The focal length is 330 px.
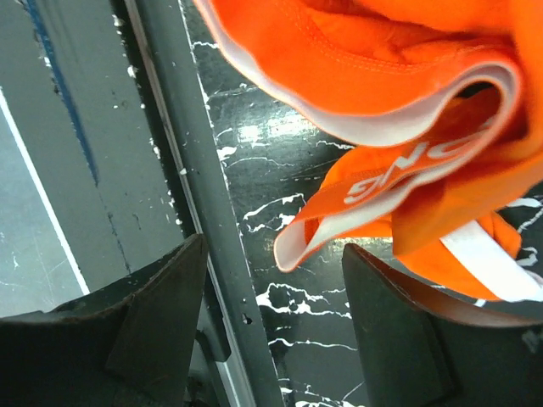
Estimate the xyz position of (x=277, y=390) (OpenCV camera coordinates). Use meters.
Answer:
(0.002, 0.159, 0.285)

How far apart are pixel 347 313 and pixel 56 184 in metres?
0.235

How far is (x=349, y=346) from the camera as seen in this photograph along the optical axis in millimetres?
221

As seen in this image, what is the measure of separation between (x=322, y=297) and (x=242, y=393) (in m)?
0.141

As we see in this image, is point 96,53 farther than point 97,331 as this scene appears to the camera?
Yes

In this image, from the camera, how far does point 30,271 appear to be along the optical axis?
0.312 metres

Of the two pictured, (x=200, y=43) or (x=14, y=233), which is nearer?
(x=200, y=43)

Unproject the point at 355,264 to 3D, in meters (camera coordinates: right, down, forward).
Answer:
(0.030, 0.021, 0.123)

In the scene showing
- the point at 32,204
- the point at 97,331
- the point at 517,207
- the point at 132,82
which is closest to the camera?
the point at 97,331

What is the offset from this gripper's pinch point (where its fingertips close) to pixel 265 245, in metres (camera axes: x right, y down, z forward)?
(-0.004, 0.005, 0.065)

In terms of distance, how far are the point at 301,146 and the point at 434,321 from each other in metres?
0.132

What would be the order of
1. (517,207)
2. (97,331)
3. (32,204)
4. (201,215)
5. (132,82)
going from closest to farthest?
(97,331) → (517,207) → (132,82) → (201,215) → (32,204)

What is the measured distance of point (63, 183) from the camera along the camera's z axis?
0.251m

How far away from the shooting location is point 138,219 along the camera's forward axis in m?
0.241

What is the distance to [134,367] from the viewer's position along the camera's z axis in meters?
0.077

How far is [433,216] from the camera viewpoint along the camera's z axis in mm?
120

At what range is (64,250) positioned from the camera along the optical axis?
0.282 m

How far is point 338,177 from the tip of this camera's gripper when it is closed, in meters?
0.049

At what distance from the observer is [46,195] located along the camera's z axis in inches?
10.38

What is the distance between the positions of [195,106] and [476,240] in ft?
0.540

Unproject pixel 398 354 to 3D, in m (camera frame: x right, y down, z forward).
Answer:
(0.030, 0.036, 0.081)

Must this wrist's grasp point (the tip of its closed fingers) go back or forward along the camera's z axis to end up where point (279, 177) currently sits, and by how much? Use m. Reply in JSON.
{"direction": "forward", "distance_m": 0.045}

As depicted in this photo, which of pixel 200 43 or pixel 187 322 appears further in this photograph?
pixel 200 43

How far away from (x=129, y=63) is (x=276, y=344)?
0.698ft

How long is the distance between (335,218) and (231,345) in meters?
0.189

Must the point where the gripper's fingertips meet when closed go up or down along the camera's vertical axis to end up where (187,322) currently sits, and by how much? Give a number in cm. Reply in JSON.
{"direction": "down", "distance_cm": 2.3}

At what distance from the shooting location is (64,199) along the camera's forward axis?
25.8cm
